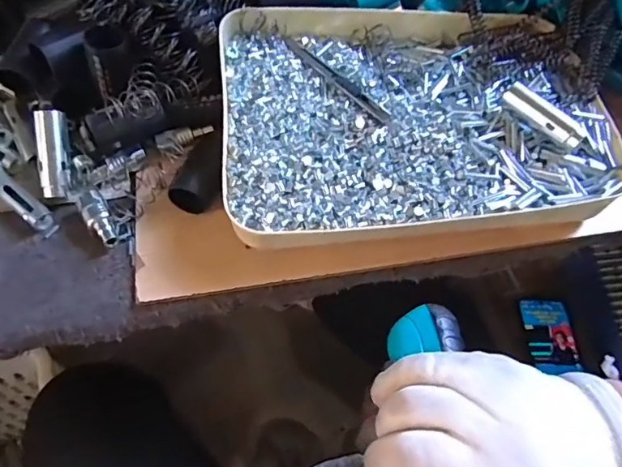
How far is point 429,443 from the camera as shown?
212mm

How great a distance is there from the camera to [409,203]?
0.364 meters

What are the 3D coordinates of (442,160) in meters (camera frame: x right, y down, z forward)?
(0.104, -0.057, 0.387)

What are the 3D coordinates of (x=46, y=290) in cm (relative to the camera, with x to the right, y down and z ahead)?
(-19.9, 4.3, 36.8)

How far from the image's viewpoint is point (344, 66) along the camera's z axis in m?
0.440

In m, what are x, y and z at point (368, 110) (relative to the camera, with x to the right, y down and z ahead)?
(0.047, -0.100, 0.399)

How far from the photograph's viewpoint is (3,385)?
664mm

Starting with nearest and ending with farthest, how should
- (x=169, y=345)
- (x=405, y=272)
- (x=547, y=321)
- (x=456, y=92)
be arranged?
(x=405, y=272), (x=456, y=92), (x=547, y=321), (x=169, y=345)

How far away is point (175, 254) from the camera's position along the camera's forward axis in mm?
385

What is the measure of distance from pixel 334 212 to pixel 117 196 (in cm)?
18.9

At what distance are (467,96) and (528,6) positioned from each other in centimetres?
13.0

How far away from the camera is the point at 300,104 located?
0.405 metres

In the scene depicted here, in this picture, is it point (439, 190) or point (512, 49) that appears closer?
point (439, 190)

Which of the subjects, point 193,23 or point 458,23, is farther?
point 458,23

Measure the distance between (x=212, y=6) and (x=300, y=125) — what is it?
0.464ft

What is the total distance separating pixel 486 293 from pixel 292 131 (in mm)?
458

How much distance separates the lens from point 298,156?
0.373 meters

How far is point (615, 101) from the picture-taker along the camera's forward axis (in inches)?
19.74

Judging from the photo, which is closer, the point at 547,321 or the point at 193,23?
the point at 193,23

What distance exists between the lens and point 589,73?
43.7cm

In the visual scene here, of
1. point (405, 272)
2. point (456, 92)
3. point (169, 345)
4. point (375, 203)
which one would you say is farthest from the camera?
point (169, 345)

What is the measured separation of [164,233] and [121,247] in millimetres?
35

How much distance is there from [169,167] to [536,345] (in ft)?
1.824
